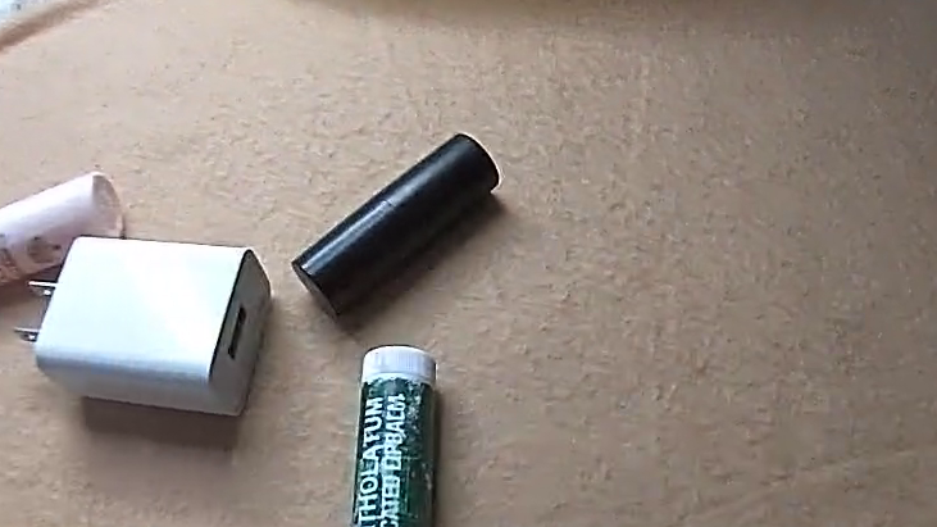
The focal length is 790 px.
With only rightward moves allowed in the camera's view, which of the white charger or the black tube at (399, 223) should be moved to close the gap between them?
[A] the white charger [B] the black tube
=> [A] the white charger
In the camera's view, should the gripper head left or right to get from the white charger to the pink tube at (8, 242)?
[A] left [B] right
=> [A] left
